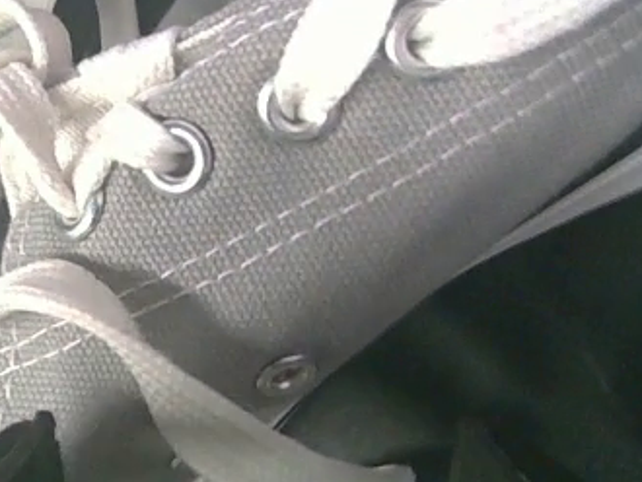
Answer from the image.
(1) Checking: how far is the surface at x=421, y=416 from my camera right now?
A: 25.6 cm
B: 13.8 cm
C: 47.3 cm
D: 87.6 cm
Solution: B
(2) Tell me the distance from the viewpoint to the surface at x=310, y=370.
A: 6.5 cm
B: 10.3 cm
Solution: B
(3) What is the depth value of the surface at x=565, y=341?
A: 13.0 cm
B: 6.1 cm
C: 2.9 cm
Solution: A
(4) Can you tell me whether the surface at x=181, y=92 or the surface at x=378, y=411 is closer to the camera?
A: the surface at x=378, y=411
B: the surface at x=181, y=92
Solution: B
